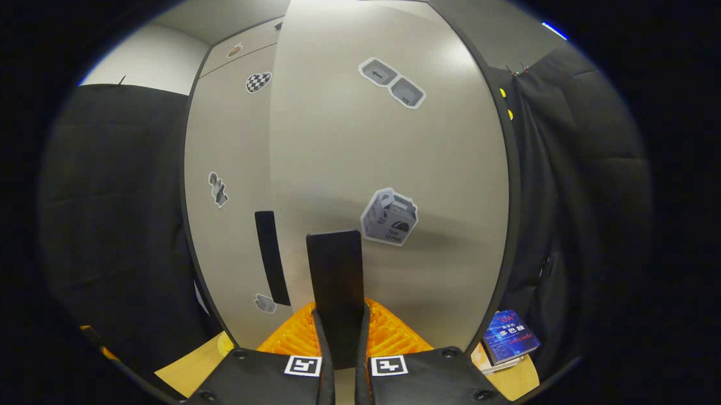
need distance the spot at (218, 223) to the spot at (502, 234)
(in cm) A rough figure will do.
40 cm
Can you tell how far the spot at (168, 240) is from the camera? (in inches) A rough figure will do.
25 in
